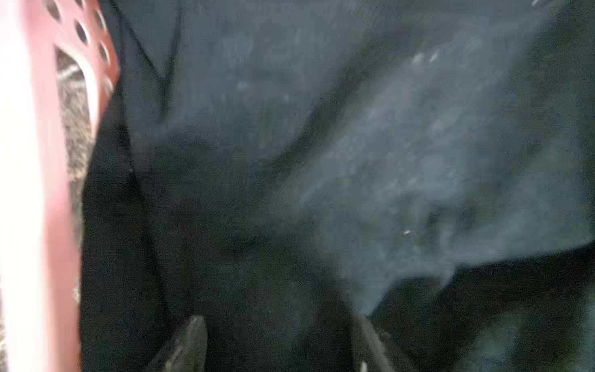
the camera and the basket wall near (22,190) more than 200 millimeters apart? Format: JSON Answer: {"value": false}
Based on this photo, what's the distance between the basket wall near (22,190) and the spot at (55,357) in mm? Format: JSON Answer: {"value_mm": 43}
How far away does the spot at (125,91) sit from the point where this was shot in mm? Format: JSON Answer: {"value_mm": 103}
